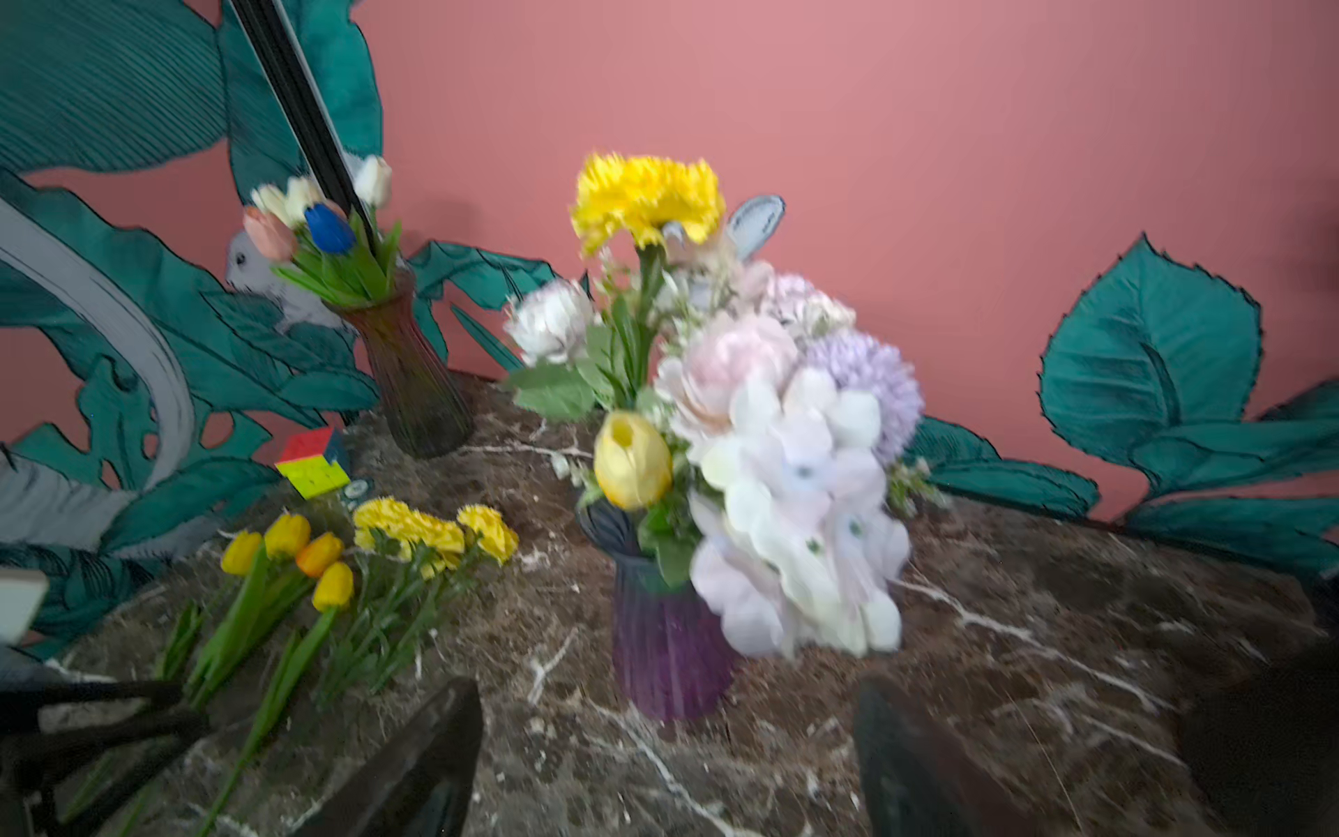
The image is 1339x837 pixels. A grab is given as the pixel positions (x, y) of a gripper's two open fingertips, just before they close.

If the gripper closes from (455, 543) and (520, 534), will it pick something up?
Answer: No

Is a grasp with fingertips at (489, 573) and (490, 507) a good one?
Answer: Yes

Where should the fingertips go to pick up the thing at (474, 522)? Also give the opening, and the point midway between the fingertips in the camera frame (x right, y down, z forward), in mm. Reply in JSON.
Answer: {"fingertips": [[469, 545], [511, 521]], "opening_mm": 47, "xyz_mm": [-184, 103, 500]}

